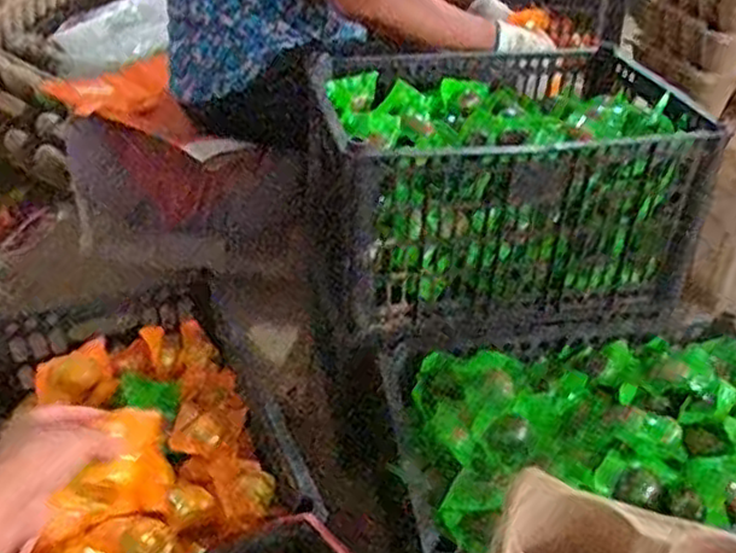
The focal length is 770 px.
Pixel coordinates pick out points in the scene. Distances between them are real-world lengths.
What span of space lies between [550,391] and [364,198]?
0.29 meters

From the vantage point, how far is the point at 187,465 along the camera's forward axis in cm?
80.8

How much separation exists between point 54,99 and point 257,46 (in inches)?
17.71

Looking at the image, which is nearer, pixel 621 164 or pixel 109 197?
pixel 621 164

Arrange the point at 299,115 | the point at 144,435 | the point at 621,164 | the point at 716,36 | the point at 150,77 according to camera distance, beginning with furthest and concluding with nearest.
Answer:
the point at 150,77
the point at 716,36
the point at 299,115
the point at 621,164
the point at 144,435

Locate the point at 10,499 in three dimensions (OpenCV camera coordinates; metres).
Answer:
(-0.209, 0.130, 0.446)

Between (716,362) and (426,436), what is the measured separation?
0.36m

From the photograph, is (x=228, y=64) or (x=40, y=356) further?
(x=228, y=64)

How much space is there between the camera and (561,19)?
1532mm

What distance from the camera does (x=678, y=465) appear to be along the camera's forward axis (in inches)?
30.42

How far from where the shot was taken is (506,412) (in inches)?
31.61

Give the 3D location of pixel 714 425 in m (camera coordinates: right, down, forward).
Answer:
(0.360, 0.155, 0.801)

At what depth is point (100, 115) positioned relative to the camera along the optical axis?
1212 millimetres

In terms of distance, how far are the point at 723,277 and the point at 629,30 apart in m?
0.52

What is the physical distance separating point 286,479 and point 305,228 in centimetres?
49.3

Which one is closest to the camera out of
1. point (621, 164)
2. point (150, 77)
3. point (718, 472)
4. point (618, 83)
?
point (718, 472)

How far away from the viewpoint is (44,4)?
183.8cm

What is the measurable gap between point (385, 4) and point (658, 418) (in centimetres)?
67.6

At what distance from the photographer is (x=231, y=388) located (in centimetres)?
93.5

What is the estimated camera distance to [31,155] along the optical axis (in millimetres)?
1520

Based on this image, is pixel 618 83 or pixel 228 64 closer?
pixel 618 83

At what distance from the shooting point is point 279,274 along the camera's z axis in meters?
1.26

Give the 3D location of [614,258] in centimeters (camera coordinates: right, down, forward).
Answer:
(29.5, -2.1, 92.1)
